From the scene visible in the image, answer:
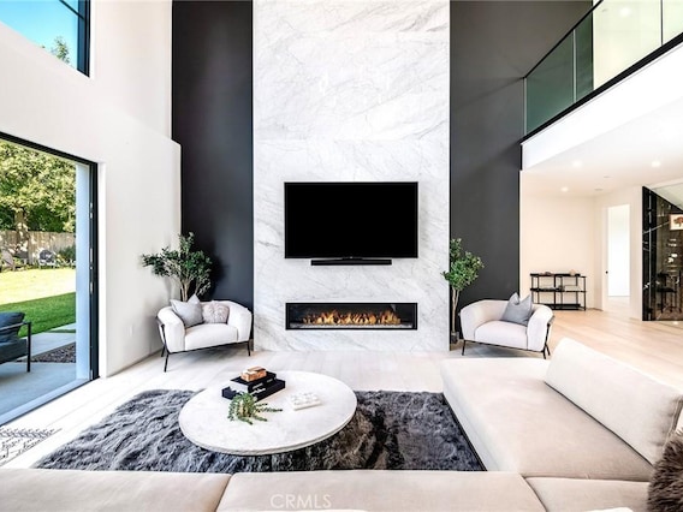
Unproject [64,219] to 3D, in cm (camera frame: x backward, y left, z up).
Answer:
(-355, 270, 36)

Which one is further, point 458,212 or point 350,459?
point 458,212

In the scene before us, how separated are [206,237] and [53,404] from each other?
271cm

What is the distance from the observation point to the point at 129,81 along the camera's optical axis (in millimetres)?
4413

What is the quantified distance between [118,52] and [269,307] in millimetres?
3566

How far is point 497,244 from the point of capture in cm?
512

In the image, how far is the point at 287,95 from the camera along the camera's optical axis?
489 centimetres

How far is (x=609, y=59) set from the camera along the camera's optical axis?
158 inches

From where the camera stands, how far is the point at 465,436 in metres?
2.30

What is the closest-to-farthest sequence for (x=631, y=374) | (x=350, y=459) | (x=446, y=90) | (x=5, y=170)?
(x=631, y=374) < (x=350, y=459) < (x=5, y=170) < (x=446, y=90)

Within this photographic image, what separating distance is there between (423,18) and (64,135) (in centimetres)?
447

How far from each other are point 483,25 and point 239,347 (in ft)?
19.3

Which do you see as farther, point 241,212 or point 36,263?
point 241,212

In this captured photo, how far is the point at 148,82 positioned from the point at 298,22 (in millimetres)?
2174

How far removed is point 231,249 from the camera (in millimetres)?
5316

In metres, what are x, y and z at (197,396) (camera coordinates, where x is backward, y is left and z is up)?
(-2.43, 0.97, -0.95)

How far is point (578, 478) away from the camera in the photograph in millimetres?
1426

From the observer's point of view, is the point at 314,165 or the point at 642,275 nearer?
the point at 314,165

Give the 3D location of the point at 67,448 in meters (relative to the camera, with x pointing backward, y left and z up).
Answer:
(-2.43, 1.82, -1.29)

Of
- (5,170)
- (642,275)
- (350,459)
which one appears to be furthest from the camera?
(642,275)

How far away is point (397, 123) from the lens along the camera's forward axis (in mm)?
4859

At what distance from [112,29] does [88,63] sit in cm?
65

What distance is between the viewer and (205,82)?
5.35 metres
